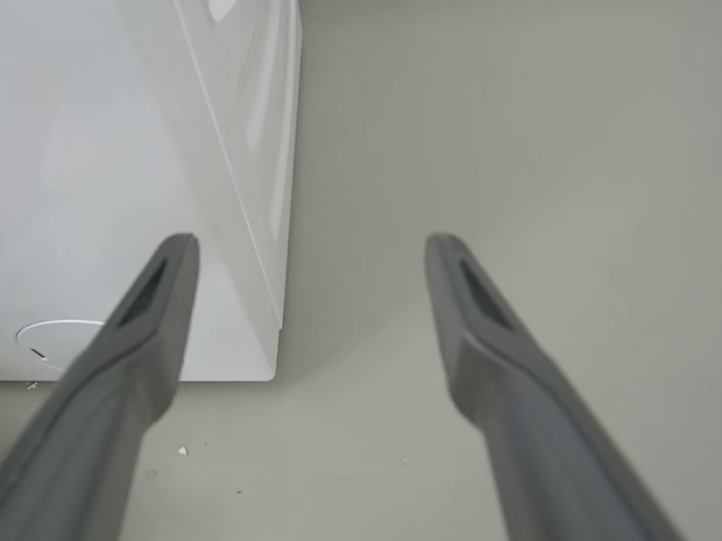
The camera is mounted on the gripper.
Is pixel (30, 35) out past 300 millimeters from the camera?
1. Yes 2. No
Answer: 2
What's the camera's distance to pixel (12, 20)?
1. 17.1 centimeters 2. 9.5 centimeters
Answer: 1
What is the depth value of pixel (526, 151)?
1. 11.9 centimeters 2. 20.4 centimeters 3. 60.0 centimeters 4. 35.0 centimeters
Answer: 3
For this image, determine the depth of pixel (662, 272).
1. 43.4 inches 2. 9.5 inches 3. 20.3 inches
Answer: 3
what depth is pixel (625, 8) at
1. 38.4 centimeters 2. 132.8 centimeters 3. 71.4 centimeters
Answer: 3
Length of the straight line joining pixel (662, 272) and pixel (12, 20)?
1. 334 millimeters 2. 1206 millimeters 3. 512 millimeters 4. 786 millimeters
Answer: 3
